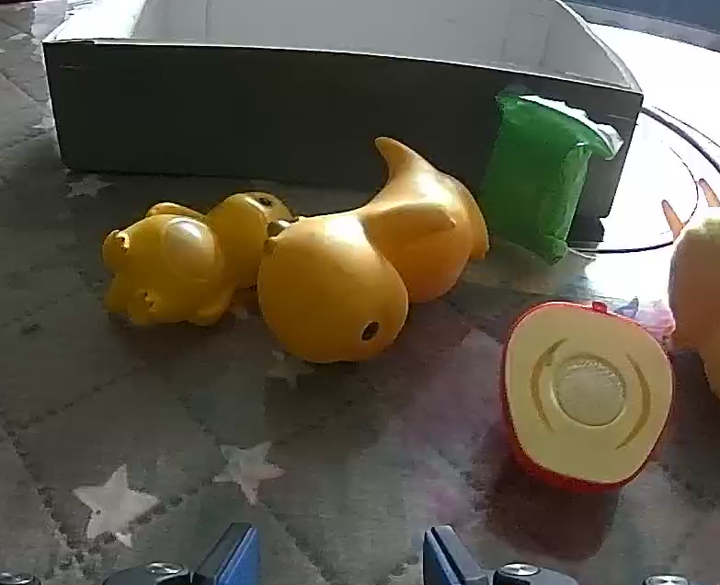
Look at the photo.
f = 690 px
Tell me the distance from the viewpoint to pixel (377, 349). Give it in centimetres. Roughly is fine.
~21cm
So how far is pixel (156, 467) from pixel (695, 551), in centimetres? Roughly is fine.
~16cm
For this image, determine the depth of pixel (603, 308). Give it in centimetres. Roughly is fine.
~26cm
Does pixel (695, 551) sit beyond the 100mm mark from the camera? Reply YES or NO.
YES
